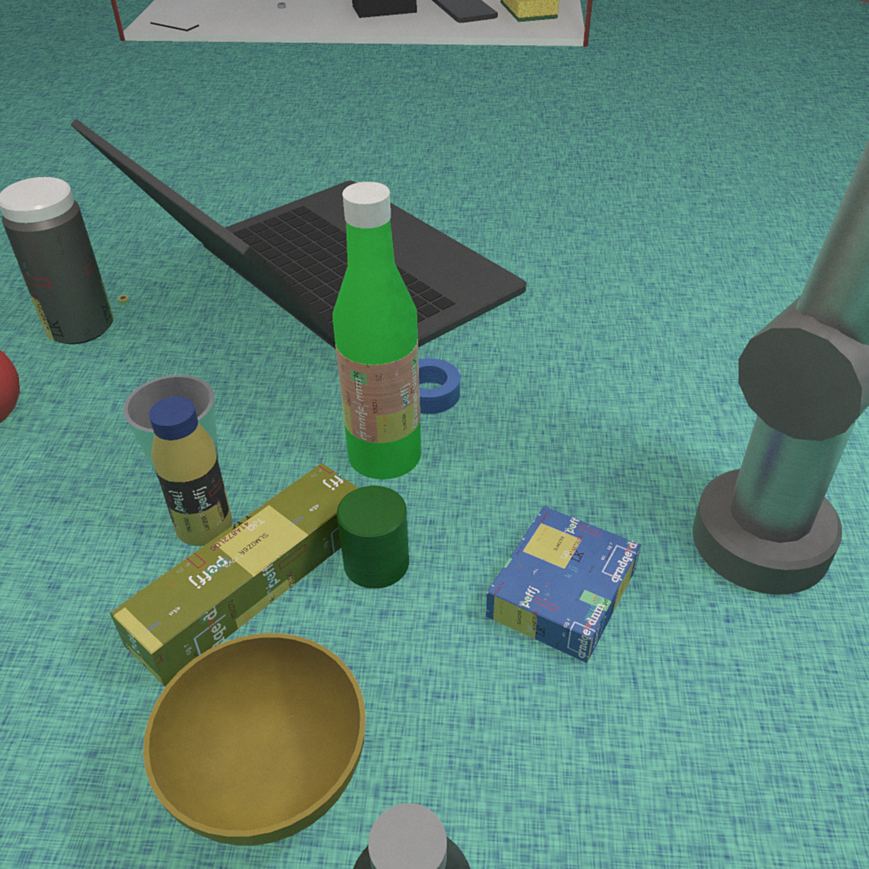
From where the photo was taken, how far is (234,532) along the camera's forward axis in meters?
0.60

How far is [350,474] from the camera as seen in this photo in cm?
70.1

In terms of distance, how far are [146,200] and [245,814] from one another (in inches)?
30.56

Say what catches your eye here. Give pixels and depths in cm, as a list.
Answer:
- bottle (376, 343): 60.5 cm

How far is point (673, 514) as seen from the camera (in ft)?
2.18

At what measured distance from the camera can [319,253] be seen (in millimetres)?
925

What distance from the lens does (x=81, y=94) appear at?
1.29 m

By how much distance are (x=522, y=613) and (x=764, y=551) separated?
0.559 ft

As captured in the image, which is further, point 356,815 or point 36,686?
point 36,686

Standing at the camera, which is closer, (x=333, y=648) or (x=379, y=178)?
(x=333, y=648)

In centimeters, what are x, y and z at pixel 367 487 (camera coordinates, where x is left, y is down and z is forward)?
(4.7, 3.7, 60.8)

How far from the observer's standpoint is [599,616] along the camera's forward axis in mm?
562

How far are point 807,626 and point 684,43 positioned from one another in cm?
113.5

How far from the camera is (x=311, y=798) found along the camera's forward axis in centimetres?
50.0

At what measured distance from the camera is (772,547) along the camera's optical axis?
59.4 cm

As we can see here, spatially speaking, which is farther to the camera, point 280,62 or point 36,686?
point 280,62

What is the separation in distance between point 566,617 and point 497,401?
0.827 ft

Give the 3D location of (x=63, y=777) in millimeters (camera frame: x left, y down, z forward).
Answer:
(219, 202, 517)
